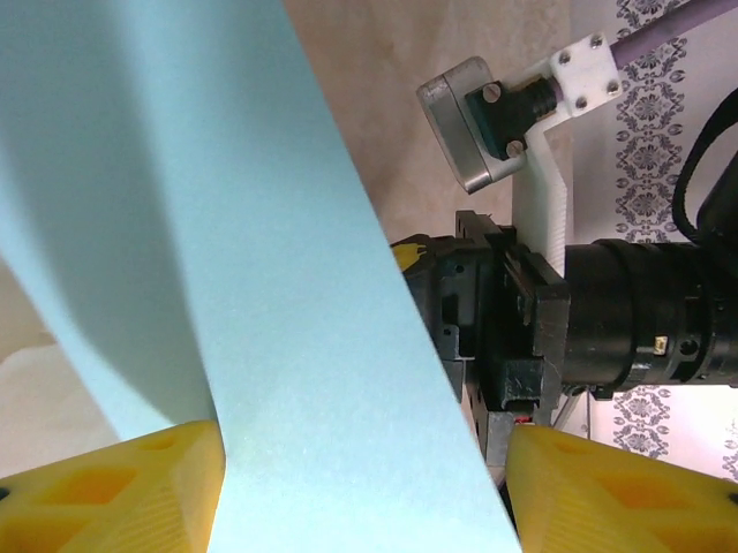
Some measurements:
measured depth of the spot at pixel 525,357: 139 millimeters
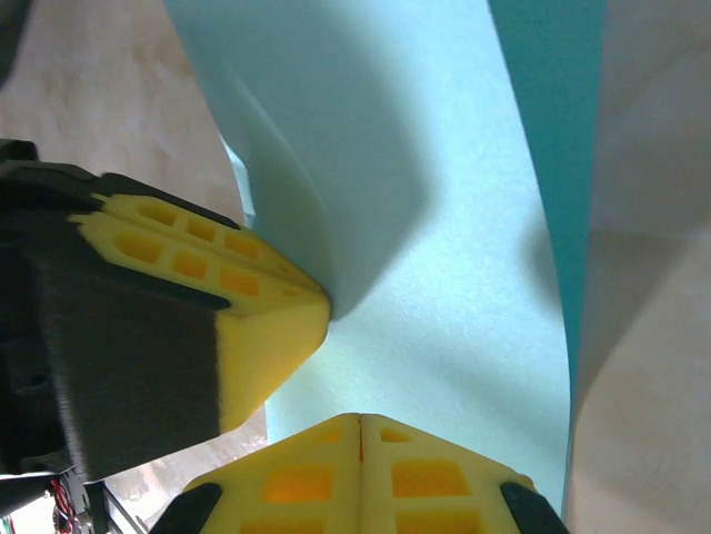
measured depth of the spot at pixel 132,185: 122 millimeters
